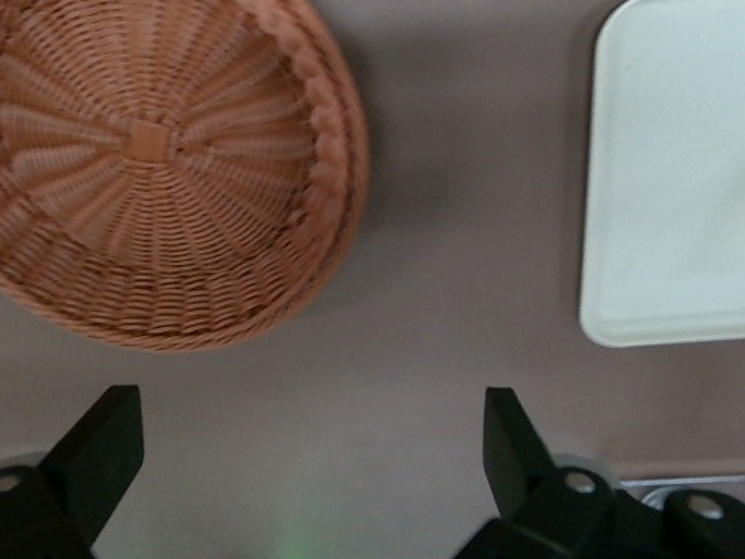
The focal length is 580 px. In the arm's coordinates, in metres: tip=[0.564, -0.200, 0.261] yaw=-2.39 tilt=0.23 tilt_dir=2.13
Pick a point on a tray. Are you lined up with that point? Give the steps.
Tray: at (687, 156)
Where the gripper would land: (352, 165)
Error right in the picture ≈ 0.230 m
Error up in the picture ≈ -0.011 m
Picture right, in the arm's axes = (cos(yaw), sin(yaw)) = (cos(-2.39), sin(-2.39)) = (-0.731, -0.683)
Picture up, in the arm's axes = (-sin(yaw), cos(yaw)) = (0.683, -0.731)
Move = error right · picture right + error up · picture up = 0.230 · (-0.731, -0.683) + (-0.011) · (0.683, -0.731) = (-0.176, -0.149) m
Goal = tip + move = (0.564, -0.200) + (-0.176, -0.149) = (0.388, -0.349) m
Length of the move = √((-0.176)² + (-0.149)²) = 0.231 m
Lined up (within 0.02 m)? 0.231 ≥ 0.02, so no
